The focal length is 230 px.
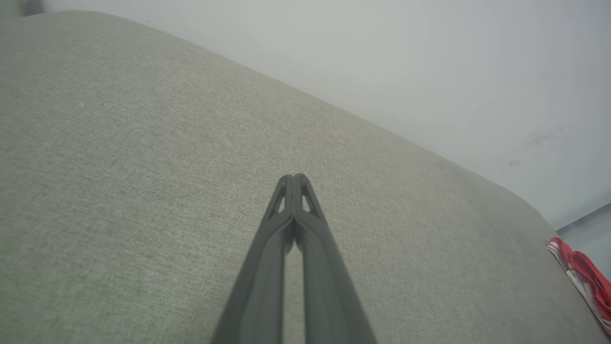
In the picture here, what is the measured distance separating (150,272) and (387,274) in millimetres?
193

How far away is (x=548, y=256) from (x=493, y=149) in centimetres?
41.9

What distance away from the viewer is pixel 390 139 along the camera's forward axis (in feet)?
1.457

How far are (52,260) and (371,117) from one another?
26.24 inches

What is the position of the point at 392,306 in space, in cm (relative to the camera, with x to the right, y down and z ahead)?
(7.6, 12.4, 19.9)

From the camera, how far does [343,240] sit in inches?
8.75

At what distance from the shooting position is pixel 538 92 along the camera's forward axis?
594 mm

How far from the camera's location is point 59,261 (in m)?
0.129

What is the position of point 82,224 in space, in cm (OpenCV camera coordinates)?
(-14.4, 4.0, 14.6)

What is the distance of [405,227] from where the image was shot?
0.887 feet

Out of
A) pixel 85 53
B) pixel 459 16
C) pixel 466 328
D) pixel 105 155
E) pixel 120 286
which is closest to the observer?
pixel 120 286

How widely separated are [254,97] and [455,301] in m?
0.347

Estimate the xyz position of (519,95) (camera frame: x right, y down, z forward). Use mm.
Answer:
(576, -182, 604)

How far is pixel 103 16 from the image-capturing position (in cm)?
36.2

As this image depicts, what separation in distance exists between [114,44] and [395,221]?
0.426 m

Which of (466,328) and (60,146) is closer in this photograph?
(60,146)

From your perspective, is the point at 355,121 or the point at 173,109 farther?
the point at 355,121

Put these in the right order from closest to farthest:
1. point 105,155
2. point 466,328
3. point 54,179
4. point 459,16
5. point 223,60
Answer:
point 54,179, point 105,155, point 466,328, point 223,60, point 459,16

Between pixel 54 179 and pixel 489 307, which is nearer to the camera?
pixel 54 179

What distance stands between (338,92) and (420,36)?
0.226 m

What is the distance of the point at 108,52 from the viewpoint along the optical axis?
28.2 centimetres

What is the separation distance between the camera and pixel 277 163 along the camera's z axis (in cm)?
25.6

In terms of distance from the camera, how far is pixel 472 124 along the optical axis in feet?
2.185
